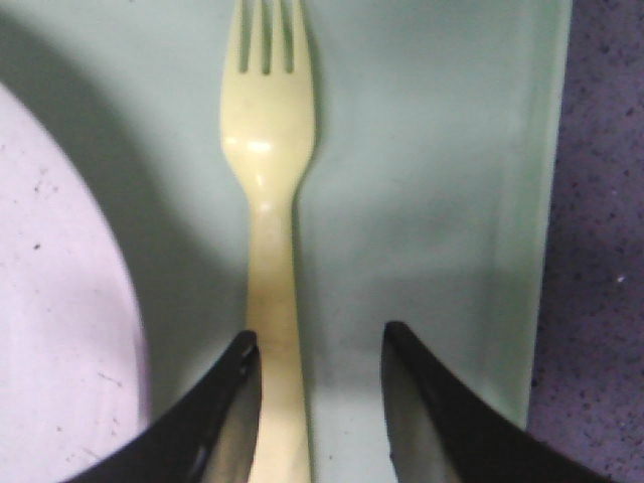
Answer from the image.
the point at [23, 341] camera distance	14 cm
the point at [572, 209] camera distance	15 cm
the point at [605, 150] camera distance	15 cm
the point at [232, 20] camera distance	14 cm
